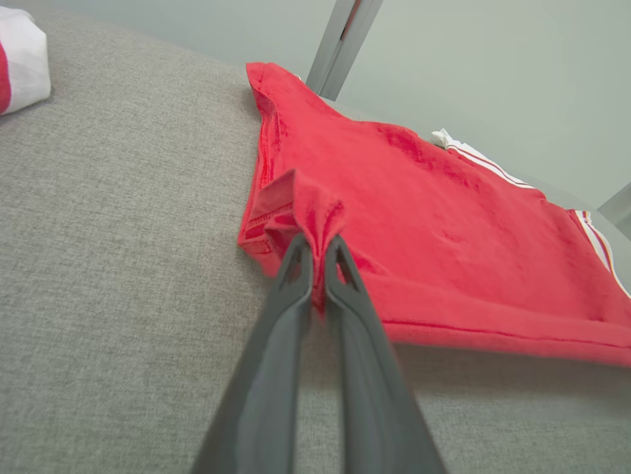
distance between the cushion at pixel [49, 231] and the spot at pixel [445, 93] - 76 cm
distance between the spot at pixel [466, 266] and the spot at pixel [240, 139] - 19 cm
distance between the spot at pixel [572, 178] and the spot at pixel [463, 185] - 83 cm
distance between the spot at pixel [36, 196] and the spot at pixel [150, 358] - 10 cm
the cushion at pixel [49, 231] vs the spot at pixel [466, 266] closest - the cushion at pixel [49, 231]
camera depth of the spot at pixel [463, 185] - 33 cm
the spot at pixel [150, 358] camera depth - 13 cm
